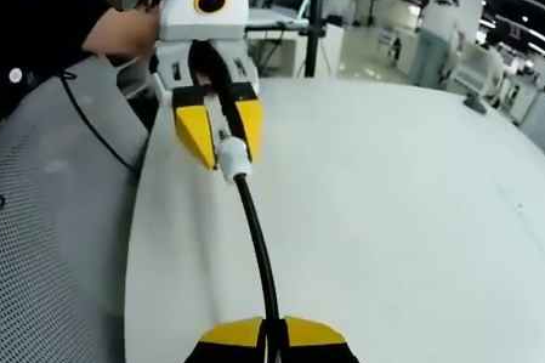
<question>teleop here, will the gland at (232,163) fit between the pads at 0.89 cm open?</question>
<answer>No.</answer>
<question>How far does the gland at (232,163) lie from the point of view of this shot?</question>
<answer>15.9 cm.</answer>
